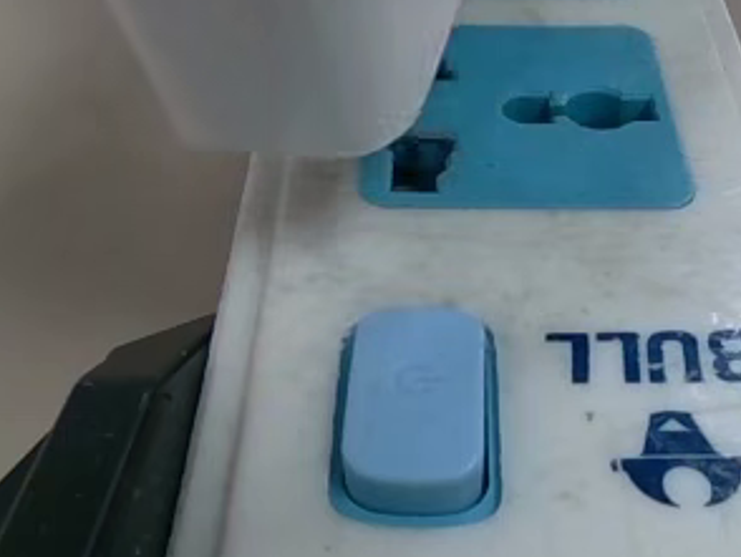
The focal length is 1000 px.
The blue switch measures 1.2 cm across.
